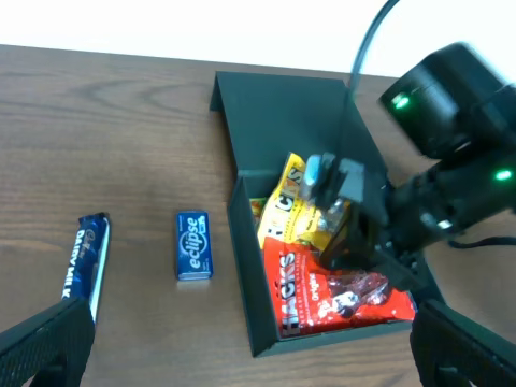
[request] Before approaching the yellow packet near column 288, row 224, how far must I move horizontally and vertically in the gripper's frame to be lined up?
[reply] Right by 4.4cm, down by 13.3cm.
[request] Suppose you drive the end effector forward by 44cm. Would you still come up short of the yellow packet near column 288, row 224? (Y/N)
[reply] N.
